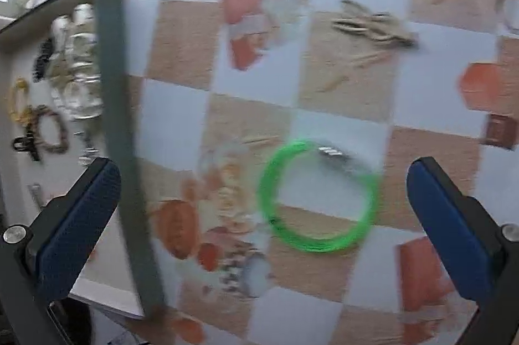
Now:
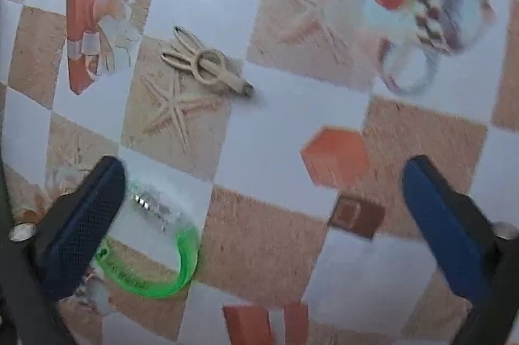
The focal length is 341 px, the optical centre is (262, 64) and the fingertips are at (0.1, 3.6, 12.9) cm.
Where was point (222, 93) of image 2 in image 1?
[390, 47]
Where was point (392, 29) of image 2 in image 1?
out of view
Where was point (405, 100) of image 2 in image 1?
out of view
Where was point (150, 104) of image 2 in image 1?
[325, 67]
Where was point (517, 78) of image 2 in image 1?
out of view
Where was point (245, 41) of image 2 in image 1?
[404, 5]
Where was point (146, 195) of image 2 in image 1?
[330, 146]
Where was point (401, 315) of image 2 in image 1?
out of view
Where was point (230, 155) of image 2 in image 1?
[403, 97]
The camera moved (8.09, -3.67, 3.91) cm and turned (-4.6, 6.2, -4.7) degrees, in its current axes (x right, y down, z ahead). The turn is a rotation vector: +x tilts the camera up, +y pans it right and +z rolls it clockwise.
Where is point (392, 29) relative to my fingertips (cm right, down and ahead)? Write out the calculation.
Same point in image 1: out of view, so can't triangulate
Estimated depth ≈ 15.5 cm
Right of the camera ≈ 6.3 cm
Down from the camera ≈ -1.7 cm
Offset = (right, down, depth) - fingertips = (6.3, -1.7, 15.5) - (0.1, 3.6, 12.9) = (6.2, -5.3, 2.6) cm
Would closing now pinch that exact spot? no
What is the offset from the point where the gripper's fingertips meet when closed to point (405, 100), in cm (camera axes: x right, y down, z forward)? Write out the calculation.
Same point in image 1: out of view, so can't triangulate
Estimated depth ≈ 15.2 cm
Right of the camera ≈ 6.8 cm
Down from the camera ≈ 1.7 cm
Offset = (right, down, depth) - fingertips = (6.8, 1.7, 15.2) - (0.1, 3.6, 12.9) = (6.7, -1.9, 2.3) cm
Would closing now pinch that exact spot? no
